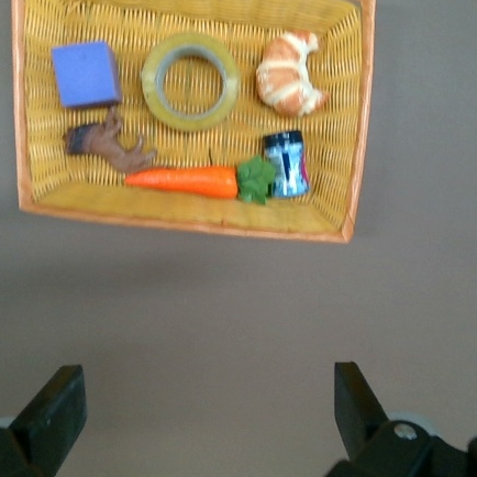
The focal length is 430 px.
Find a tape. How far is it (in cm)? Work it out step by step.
Position in the image: (181, 45)
Edges: (190, 33), (190, 131)
Apparent span = 131 - 33 = 98 px
True span ≈ 10.9 cm
Depth = focal length · true span / apparent span = 430 · 10.9 / 98 = 47.8 cm
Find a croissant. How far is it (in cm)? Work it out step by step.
Position in the image: (286, 89)
Edges: (281, 34), (297, 116)
Apparent span = √((297 - 281)² + (116 - 34)²) = 84 px
True span ≈ 9.6 cm
Depth = focal length · true span / apparent span = 430 · 9.6 / 84 = 49.1 cm
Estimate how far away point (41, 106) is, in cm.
48.9
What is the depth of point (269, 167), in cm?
51.4
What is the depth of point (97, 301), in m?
0.570
